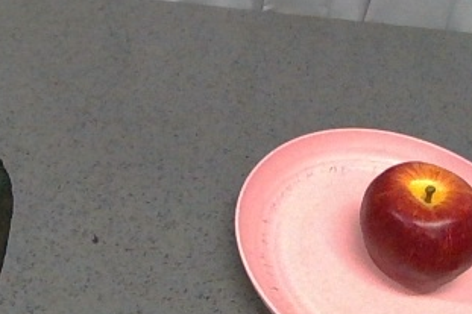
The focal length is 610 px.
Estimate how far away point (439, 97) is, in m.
0.625
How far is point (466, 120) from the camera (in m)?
0.596
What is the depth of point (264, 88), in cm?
62.0
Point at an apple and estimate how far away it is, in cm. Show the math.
Position in the image: (424, 222)
Edge pixels: (378, 267), (464, 181)
Apparent size = sqrt((464 - 378)**2 + (267 - 181)**2) = 122 px
True size ~ 8.1 cm
Depth = focal length * true size / apparent size = 610 * 8.1 / 122 = 40.5 cm
